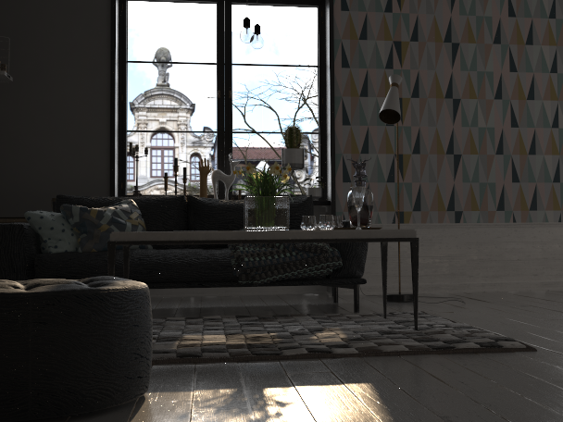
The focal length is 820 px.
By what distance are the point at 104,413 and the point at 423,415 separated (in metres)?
0.86

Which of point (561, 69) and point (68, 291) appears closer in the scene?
point (68, 291)

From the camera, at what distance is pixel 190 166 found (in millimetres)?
37627

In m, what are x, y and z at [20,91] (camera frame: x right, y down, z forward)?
(-2.07, -0.96, 6.69)

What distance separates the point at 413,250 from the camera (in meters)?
3.92

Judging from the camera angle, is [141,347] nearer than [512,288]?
Yes

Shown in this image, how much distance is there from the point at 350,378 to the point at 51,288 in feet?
3.37

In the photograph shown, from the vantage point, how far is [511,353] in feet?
10.6

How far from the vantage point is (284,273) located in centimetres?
505

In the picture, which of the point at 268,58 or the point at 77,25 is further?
the point at 268,58

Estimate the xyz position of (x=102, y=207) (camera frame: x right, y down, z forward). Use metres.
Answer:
(-1.15, -0.02, 5.41)

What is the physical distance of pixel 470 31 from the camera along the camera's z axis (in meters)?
7.05

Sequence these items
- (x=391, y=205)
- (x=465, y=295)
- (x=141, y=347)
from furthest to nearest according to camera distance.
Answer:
(x=391, y=205), (x=465, y=295), (x=141, y=347)

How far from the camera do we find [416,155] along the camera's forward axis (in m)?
6.97

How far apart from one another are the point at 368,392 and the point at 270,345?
1.05 metres

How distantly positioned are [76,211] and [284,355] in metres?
2.51

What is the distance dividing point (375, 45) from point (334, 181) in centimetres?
123

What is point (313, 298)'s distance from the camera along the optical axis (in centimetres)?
654

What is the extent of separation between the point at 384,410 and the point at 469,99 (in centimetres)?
525

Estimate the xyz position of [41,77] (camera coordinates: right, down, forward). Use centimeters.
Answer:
(-191, -107, 671)

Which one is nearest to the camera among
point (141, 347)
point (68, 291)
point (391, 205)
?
point (68, 291)

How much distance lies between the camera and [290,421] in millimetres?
2087

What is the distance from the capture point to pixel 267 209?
4140 mm
